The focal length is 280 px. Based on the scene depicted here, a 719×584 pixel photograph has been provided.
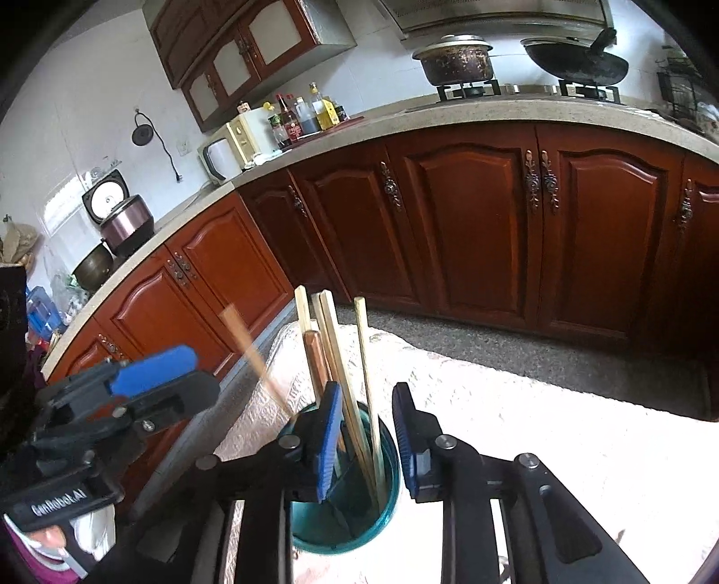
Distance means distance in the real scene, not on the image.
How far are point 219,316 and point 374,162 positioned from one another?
924 millimetres

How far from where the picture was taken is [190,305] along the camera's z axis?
39.72 inches

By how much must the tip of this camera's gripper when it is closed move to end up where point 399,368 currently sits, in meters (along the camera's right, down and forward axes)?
(0.040, 0.023, 0.183)

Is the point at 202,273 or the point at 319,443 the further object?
the point at 202,273

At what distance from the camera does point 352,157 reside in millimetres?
715

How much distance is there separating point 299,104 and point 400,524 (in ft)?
4.561

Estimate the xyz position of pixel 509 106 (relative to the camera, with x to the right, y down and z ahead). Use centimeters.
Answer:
(30.4, -43.6, 38.9)

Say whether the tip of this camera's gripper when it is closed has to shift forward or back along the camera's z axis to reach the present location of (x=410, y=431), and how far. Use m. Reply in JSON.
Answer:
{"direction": "back", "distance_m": 0.044}

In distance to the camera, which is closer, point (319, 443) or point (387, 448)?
point (319, 443)

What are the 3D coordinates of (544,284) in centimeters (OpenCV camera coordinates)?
(52.5, -9.4, 67.6)

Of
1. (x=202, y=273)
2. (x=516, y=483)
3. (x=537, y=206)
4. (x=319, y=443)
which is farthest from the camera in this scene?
(x=202, y=273)

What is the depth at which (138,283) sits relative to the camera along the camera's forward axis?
2.625 feet

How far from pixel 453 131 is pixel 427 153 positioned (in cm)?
9.9

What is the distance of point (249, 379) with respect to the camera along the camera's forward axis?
126.4cm

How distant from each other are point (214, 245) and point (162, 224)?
32.7 centimetres

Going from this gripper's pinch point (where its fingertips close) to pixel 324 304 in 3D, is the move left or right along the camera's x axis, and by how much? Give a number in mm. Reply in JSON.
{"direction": "left", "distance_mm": 25}

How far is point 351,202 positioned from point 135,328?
0.956 meters

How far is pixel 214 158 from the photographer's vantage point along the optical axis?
3.295 feet

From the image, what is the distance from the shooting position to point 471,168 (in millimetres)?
573

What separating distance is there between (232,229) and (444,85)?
1032 millimetres

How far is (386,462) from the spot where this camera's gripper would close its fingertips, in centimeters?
8.6

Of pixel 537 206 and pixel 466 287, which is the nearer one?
pixel 537 206

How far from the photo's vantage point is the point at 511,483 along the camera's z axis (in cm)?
6.4

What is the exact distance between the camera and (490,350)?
3.039ft

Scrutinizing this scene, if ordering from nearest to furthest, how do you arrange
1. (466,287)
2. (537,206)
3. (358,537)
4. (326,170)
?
(358,537), (537,206), (326,170), (466,287)

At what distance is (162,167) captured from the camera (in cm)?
112.2

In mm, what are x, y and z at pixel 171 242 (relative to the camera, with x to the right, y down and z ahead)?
(-770, -297, 889)
